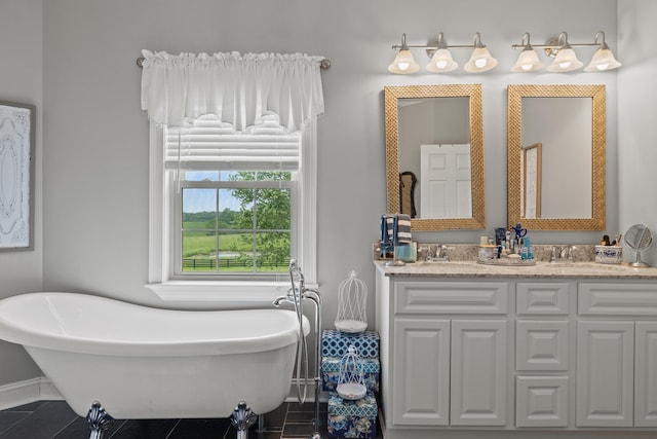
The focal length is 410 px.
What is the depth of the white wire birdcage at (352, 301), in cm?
263.1
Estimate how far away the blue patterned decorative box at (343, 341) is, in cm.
236.3
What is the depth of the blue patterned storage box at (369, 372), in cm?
228.9
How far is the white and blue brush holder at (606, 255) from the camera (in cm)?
243.6
